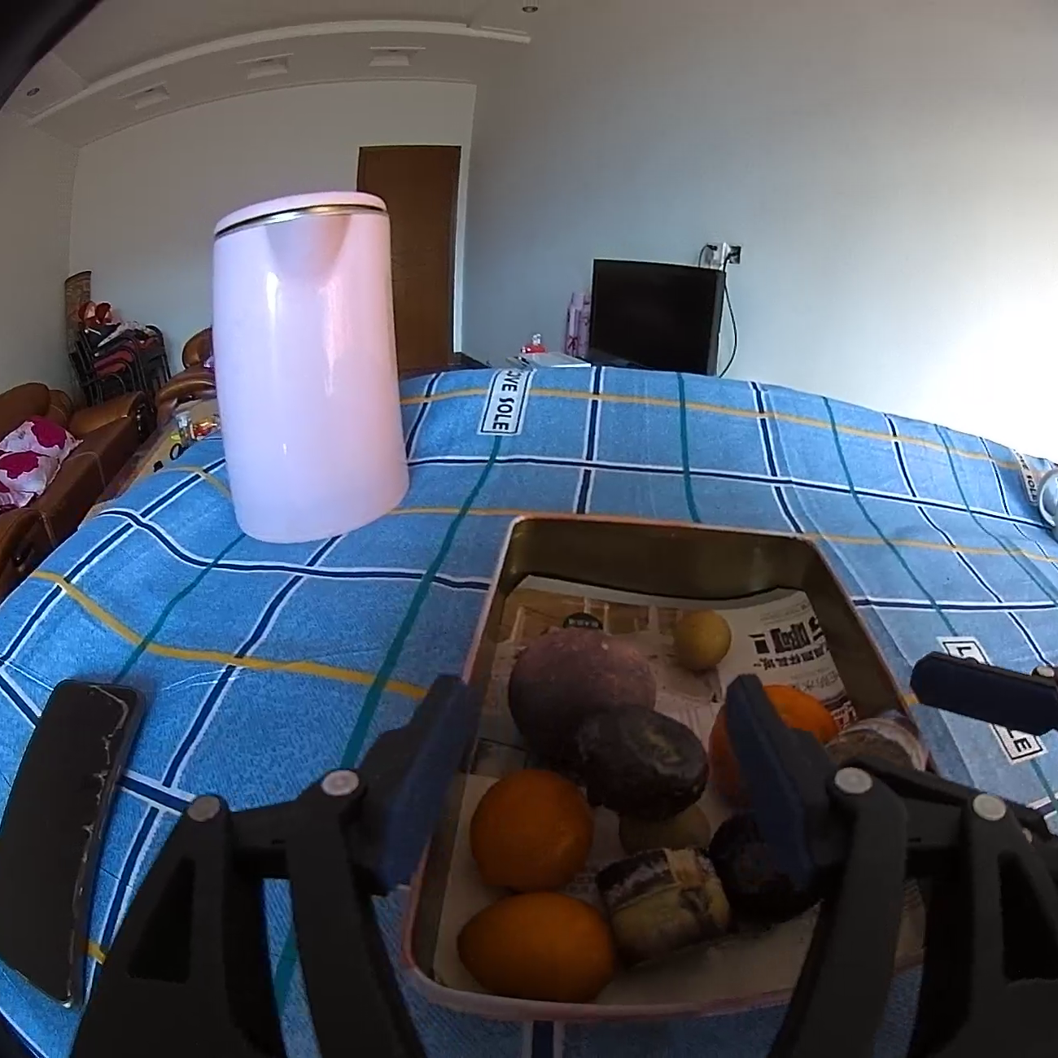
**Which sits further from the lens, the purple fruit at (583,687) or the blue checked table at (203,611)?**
The blue checked table sits farther back.

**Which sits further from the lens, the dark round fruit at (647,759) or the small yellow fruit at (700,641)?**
The small yellow fruit sits farther back.

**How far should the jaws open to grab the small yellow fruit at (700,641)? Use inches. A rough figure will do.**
Roughly 1 in.

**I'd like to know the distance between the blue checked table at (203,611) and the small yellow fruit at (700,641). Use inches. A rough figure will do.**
Estimated: 10 in.

